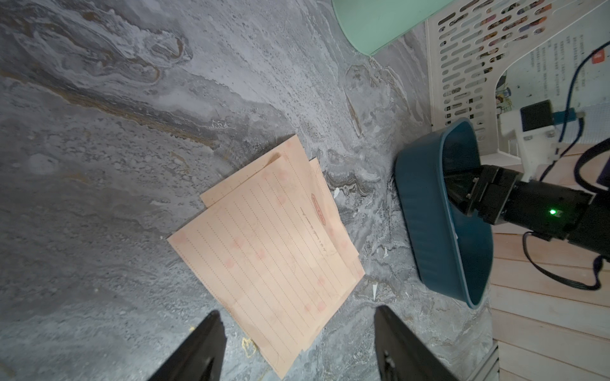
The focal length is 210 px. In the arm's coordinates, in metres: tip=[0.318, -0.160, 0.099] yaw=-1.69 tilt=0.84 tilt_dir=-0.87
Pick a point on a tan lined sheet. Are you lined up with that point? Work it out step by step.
Tan lined sheet: pixel (257, 248)
Spot straight below the gripper: (232, 276)
Error right in the picture ≈ 0.019 m
Error up in the picture ≈ 0.018 m
Picture right, in the arm's axes = (cos(yaw), sin(yaw)) = (cos(-1.69), sin(-1.69)) = (-0.119, -0.993)
Picture up, in the arm's axes = (-sin(yaw), cos(yaw)) = (0.993, -0.119)
Move = error right × picture right + error up × picture up = 0.019 × (-0.119, -0.993) + 0.018 × (0.993, -0.119) = (0.016, -0.021) m
Target = tip + move = (0.318, -0.160) + (0.016, -0.021) = (0.334, -0.181) m
Length of the move = √(0.016² + (-0.021)²) = 0.026 m
Lined up (within 0.02 m)? 0.026 ≥ 0.02, so no
